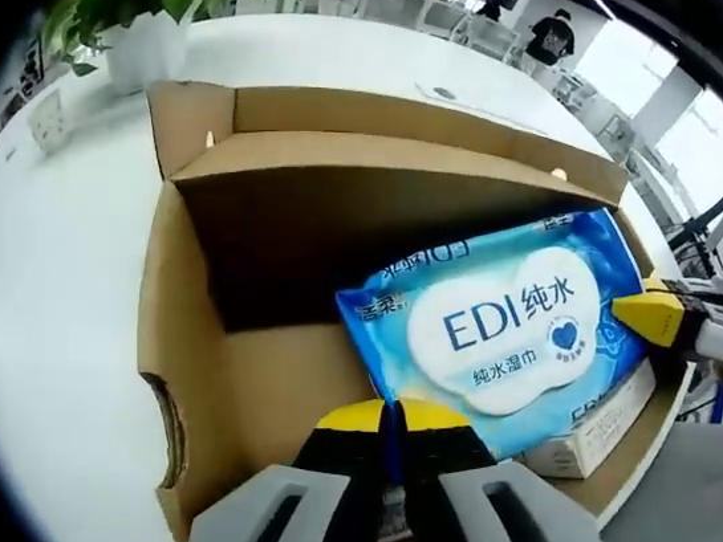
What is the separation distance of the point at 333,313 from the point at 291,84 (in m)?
0.302

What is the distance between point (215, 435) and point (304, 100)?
0.230 meters

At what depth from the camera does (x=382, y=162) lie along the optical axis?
10.3 centimetres

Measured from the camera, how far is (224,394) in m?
0.103

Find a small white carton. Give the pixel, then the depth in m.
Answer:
(584, 440), 0.082 m

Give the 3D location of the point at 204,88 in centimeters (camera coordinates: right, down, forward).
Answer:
(-8.9, -9.8, 11.0)

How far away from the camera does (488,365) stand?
4.45 inches

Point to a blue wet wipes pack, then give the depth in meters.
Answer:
(504,331), 0.117 meters

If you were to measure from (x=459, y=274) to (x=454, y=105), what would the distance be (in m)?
0.346

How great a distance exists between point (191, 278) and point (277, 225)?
0.131ft

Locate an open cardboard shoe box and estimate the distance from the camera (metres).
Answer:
(179,345), 0.070 metres

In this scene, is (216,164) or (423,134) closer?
(216,164)

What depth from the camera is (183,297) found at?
0.261 ft

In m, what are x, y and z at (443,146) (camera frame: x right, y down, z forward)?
(0.074, -0.117, 0.234)

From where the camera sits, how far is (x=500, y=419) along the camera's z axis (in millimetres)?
105

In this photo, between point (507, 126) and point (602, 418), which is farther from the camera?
point (507, 126)

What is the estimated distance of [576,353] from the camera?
0.105 m

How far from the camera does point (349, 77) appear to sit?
12.90 inches

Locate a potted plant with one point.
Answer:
(146,33)

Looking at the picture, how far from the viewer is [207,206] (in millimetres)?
88
